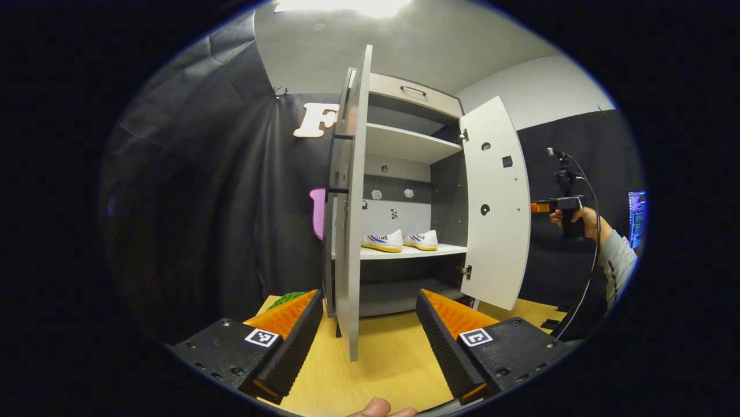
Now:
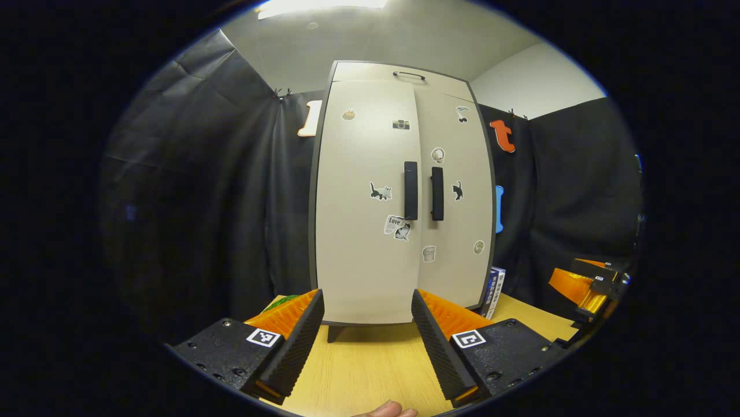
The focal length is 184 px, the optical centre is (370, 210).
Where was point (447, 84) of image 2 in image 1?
[443, 101]
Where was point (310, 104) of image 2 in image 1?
[307, 106]
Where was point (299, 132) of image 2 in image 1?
[295, 132]
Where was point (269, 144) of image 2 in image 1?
[263, 142]
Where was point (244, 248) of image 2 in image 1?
[235, 247]
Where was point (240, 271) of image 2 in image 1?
[231, 271]
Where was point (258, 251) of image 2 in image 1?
[248, 250]
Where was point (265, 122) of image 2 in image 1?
[261, 119]
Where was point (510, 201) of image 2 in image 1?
hidden
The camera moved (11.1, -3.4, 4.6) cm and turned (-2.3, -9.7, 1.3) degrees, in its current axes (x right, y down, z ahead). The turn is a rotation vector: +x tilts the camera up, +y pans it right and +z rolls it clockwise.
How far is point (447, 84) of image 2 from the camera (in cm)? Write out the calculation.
Same point in image 1: (443, 101)
Lens distortion: too large to triangulate
Estimated depth ≈ 49.6 cm
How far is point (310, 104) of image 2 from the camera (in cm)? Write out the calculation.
Same point in image 1: (307, 106)
Lens distortion: too large to triangulate
Estimated depth ≈ 90.9 cm
